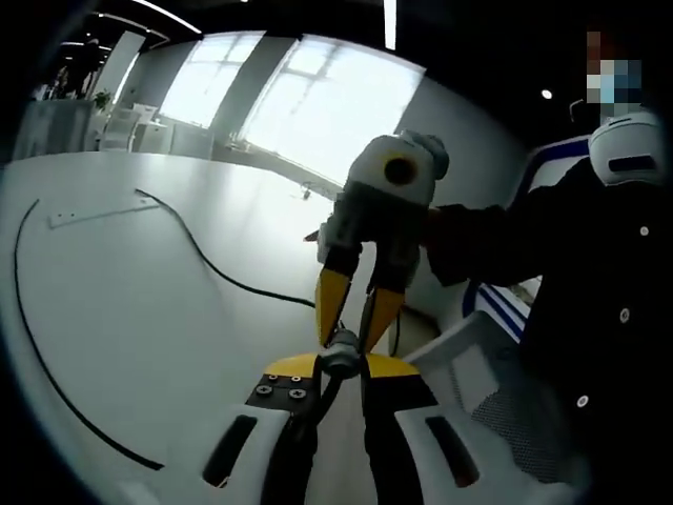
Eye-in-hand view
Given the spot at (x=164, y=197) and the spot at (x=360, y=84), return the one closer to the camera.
The spot at (x=164, y=197).

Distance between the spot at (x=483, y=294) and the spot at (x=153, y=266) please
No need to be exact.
2.2m.

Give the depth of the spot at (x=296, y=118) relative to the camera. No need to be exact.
2.4m.

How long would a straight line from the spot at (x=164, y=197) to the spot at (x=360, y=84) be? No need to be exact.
2.7m.

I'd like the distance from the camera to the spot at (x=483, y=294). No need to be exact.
1.7m.

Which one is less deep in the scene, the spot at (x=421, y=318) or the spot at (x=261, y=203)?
The spot at (x=261, y=203).

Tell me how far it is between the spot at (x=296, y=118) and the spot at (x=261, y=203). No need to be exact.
2.2m.

